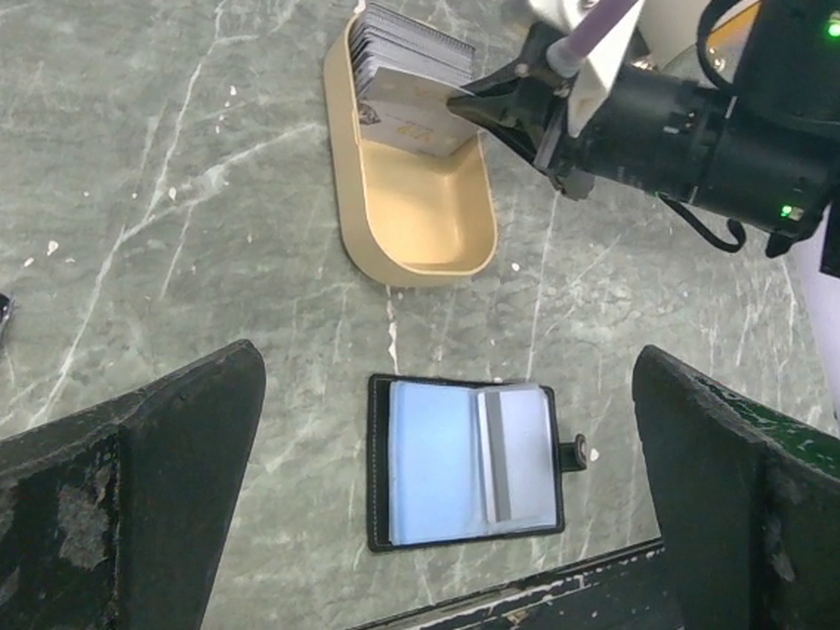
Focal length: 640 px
> Left or right of the claw is the tan tray at [414, 197]?
Relative to the gripper, the tan tray at [414, 197] is on the left.
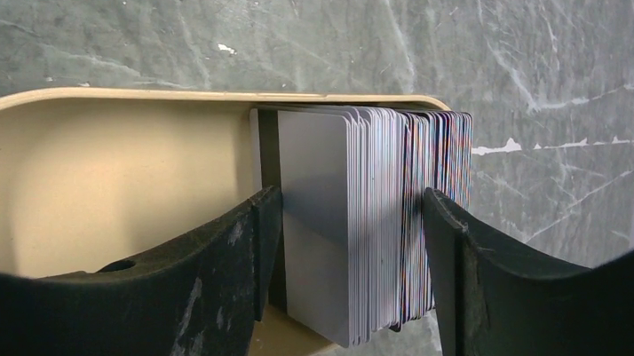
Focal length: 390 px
> Left or right of the claw is the tan tray at [117, 165]?
Relative to the gripper, the tan tray at [117, 165] is on the left.
